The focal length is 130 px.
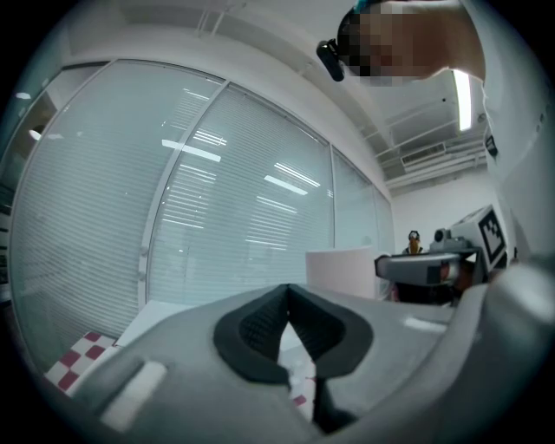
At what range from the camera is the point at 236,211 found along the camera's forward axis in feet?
2.330

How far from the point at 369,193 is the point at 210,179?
2197 millimetres

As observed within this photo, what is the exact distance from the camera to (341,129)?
1.690m

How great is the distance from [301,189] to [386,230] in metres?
2.192

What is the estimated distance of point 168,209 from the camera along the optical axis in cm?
51.8

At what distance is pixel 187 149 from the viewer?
0.596 meters

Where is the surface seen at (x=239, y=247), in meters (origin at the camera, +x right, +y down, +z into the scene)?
(-0.210, 0.146, 0.686)

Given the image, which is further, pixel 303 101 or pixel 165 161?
pixel 303 101

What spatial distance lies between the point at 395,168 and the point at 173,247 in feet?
14.786

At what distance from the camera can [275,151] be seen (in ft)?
3.084

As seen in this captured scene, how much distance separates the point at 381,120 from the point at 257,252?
309.1cm

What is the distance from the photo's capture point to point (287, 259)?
2.729 feet

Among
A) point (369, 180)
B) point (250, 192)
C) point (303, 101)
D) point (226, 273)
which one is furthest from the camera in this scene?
point (369, 180)

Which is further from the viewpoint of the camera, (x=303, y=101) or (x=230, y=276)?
(x=303, y=101)

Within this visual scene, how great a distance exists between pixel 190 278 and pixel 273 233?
52.1 cm

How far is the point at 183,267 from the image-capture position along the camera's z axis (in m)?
0.516

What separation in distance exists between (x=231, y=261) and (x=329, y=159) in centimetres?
139.9

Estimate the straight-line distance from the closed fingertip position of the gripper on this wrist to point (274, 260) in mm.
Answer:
698

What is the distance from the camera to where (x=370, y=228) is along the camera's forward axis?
163.8 centimetres

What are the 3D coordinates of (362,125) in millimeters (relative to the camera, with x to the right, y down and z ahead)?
(1781, -2042, 2142)

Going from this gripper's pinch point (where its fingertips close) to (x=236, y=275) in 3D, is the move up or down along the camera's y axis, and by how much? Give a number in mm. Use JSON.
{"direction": "down", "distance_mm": 236}

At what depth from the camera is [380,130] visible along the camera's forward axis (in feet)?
6.237

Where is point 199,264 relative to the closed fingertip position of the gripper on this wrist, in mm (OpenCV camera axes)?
(-391, 156, 449)

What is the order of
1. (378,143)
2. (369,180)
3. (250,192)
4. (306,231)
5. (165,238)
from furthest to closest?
(378,143) → (369,180) → (306,231) → (250,192) → (165,238)

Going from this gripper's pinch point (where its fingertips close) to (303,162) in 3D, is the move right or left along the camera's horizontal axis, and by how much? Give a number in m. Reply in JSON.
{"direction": "right", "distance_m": 0.217}

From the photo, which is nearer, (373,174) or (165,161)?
(165,161)

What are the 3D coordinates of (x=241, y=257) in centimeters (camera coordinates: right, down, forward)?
(-20.0, 19.7, 67.9)
